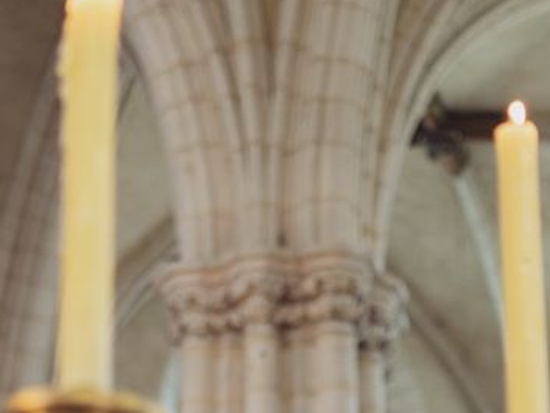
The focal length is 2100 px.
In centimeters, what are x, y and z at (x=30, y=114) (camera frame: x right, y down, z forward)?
(-199, -75, 1708)

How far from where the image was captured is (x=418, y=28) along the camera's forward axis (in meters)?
12.9

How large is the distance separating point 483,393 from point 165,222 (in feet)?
12.5

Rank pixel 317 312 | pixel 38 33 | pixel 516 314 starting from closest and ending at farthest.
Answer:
pixel 516 314 < pixel 317 312 < pixel 38 33

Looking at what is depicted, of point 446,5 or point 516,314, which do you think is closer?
point 516,314

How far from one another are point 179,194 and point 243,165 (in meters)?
0.41

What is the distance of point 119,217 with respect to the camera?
1809 centimetres

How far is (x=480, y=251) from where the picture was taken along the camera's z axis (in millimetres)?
19049

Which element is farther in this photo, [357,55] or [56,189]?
[56,189]

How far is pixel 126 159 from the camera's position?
17994 mm

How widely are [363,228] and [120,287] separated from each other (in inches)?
283

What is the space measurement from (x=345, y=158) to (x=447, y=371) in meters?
8.71

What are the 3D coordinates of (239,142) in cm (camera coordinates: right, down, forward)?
(-21, -37, 1221)

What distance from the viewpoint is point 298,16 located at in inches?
488

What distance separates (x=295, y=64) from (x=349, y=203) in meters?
0.96

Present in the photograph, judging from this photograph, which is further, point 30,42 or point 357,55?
point 30,42

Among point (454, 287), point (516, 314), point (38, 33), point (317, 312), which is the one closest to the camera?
point (516, 314)

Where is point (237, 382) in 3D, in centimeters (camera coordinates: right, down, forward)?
(-21, 97, 1159)

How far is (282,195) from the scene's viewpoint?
12.0m

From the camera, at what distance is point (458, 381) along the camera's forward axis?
67.1ft

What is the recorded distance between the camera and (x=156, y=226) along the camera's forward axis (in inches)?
740

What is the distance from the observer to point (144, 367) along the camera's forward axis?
794 inches

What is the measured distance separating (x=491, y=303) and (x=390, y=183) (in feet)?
25.1
